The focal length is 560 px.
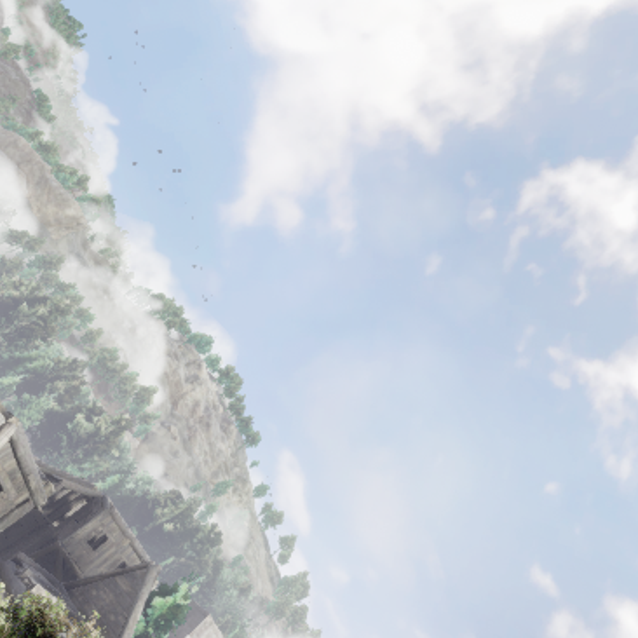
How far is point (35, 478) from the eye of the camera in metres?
17.9

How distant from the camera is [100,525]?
3548cm

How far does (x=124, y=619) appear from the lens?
77.4 ft

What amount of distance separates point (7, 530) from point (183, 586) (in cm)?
1213

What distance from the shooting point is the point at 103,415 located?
7720 centimetres

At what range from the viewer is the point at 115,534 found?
118ft

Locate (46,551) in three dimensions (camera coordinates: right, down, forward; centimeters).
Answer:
(-1462, 1257, 3441)

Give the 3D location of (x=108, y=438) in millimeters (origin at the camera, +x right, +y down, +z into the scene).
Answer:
(-25931, 14683, 77112)

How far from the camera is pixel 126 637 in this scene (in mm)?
22615

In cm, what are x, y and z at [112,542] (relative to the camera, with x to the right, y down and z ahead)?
(-1166, 1282, 3580)

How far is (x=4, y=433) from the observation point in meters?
16.9

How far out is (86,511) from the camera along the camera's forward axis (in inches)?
1451

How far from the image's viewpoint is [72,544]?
114 feet
